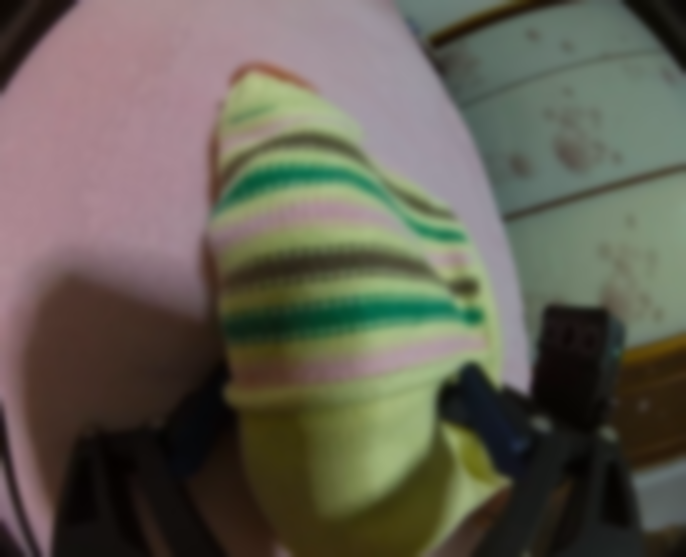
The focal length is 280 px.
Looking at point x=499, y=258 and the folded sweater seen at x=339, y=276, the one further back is point x=499, y=258.
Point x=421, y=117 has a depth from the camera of 13 in.
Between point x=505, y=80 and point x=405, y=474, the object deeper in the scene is point x=505, y=80.
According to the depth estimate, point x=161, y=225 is 3 in from the camera.
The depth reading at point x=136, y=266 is 3 in.
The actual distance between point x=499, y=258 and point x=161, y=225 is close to 20 in.
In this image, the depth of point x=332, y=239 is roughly 3 in.
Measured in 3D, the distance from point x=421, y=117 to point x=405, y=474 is 16 in.
